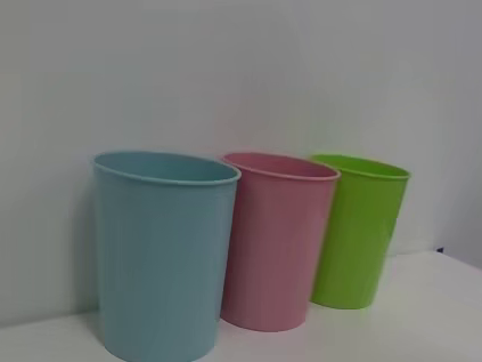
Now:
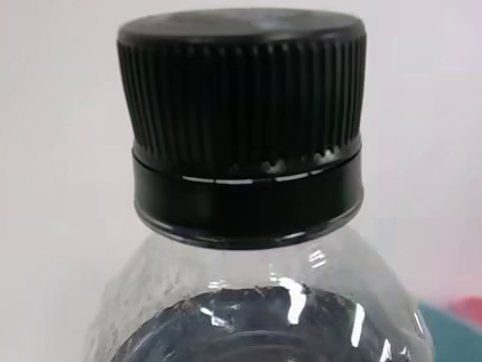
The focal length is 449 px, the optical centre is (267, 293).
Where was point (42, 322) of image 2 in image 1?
out of view
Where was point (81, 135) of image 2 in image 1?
out of view
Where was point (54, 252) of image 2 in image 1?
out of view
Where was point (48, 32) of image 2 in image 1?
out of view
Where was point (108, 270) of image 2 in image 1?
out of view
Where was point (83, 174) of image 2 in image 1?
out of view
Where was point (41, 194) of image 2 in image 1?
out of view
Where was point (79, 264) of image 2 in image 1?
out of view
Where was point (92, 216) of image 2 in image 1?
out of view
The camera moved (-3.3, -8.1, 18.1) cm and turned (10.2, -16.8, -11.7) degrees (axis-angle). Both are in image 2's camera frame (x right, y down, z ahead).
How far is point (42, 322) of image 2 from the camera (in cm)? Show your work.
Match in image 1: out of view, so can't triangulate
Depth by eye ≈ 36.9 cm
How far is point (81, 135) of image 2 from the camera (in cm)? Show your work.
Match in image 1: out of view, so can't triangulate
Depth by eye ≈ 32.5 cm
